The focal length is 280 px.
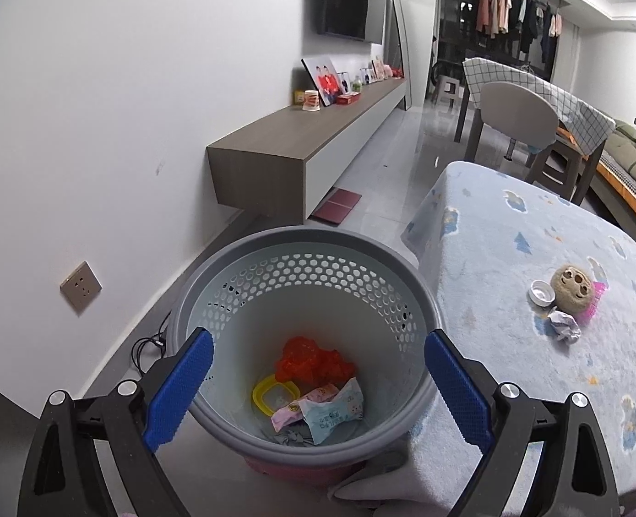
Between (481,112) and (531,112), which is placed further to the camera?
(481,112)

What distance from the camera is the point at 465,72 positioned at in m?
0.984

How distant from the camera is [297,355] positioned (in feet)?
1.321

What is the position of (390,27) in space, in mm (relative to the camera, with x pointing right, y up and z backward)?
(805, 2555, -2260)

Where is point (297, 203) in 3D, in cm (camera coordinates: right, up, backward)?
(-5.5, 15.1, -75.7)

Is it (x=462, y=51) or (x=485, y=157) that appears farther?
(x=462, y=51)

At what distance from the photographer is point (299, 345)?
16.30 inches

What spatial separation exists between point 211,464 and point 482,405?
0.645 meters

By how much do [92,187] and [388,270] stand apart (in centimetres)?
59.0

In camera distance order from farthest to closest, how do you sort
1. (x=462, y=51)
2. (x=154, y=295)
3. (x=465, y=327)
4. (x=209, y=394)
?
(x=462, y=51)
(x=154, y=295)
(x=465, y=327)
(x=209, y=394)

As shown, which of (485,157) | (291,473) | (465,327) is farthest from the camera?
(485,157)

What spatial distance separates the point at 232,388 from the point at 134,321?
18.96 inches

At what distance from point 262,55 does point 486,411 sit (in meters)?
1.088

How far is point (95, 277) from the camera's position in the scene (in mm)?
483

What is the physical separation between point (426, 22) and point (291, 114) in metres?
2.954

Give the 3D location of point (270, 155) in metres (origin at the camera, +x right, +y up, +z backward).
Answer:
(-0.124, 0.266, -0.687)

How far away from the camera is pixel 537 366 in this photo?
0.219 meters

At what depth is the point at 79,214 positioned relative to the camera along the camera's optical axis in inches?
16.61

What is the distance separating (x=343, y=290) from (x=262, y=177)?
48.7 centimetres

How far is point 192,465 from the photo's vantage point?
457 millimetres

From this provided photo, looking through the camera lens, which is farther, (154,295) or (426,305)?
(154,295)

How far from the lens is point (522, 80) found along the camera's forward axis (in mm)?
792

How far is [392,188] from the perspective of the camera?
134.7 cm
